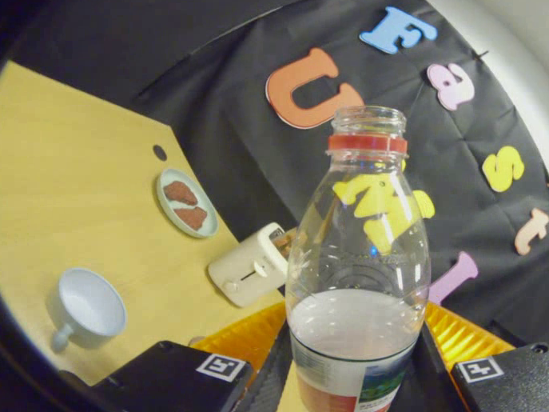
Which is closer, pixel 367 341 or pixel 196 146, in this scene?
pixel 367 341

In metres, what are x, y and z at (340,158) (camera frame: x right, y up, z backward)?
(0.024, 0.020, -0.094)

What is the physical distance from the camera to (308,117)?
82.2 cm

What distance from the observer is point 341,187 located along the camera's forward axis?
0.299 feet

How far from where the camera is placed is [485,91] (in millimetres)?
770

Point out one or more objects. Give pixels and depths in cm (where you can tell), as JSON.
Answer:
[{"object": "light green plate", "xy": [188, 202], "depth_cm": 67.3}, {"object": "cream toaster", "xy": [251, 266], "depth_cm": 49.9}, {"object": "bottle", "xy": [359, 276], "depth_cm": 8.4}, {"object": "white cup", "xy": [87, 309]}]

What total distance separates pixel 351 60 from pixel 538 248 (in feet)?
4.390

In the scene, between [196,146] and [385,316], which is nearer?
[385,316]

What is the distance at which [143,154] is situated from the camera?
634mm

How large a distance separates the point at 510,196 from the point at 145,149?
1.379 m

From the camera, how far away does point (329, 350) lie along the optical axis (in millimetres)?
87

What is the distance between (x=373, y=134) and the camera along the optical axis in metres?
0.086

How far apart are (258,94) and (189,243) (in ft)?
1.947

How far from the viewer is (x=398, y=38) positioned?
2.578 feet

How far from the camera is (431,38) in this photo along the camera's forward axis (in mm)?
773

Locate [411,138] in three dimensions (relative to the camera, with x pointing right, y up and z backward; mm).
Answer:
(475, 282, -806)

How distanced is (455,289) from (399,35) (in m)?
1.254

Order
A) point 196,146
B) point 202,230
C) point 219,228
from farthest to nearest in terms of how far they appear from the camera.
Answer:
point 196,146
point 219,228
point 202,230
